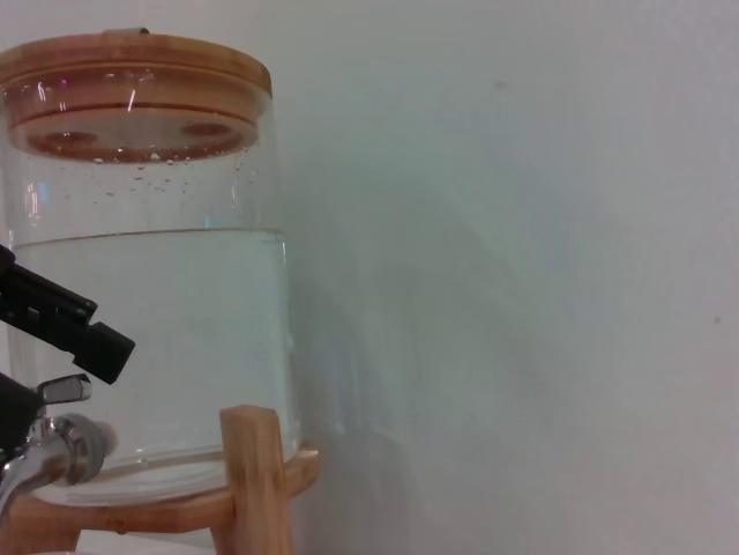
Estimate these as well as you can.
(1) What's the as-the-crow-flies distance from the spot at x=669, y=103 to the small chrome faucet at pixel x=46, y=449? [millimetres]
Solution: About 359 millimetres apart.
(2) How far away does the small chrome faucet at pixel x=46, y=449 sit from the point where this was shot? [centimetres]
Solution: The depth is 31.6 centimetres.
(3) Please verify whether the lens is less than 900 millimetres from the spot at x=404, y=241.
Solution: yes
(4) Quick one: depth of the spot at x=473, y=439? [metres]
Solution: 0.451 metres, roughly.
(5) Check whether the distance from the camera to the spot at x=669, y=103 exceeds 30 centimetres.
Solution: yes
